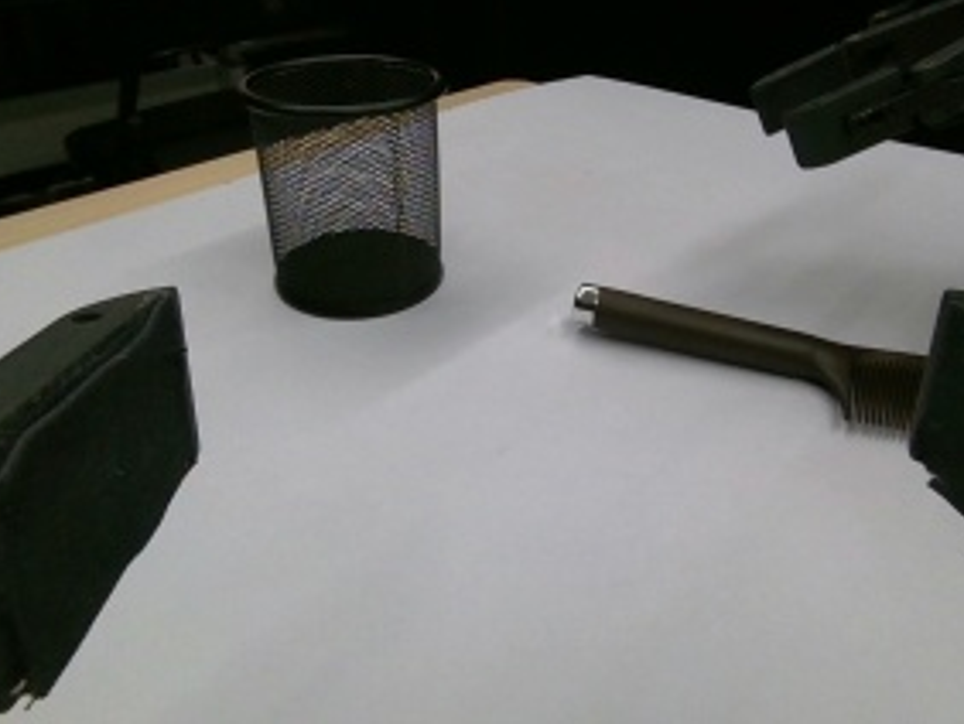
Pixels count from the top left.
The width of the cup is 3.0 inches.
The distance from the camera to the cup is 12.1 inches.
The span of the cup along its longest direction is 4.9 inches.
